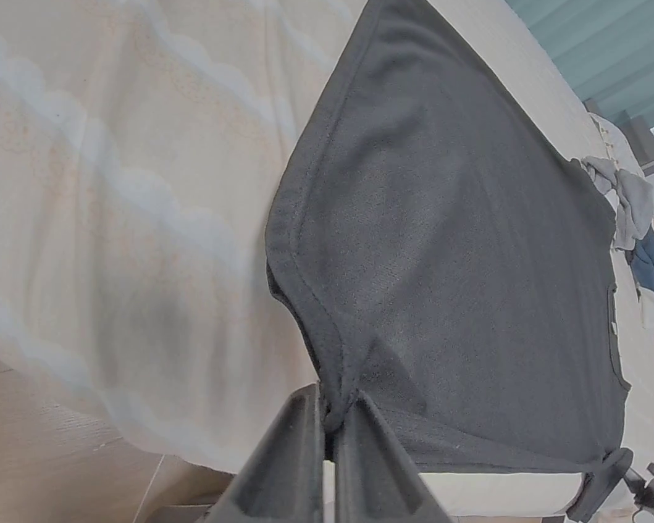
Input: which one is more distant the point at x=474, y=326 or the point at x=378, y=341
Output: point at x=474, y=326
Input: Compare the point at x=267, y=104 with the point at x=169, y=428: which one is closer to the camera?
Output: point at x=169, y=428
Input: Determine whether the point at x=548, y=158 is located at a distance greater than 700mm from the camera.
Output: No
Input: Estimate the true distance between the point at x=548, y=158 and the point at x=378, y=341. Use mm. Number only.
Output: 411
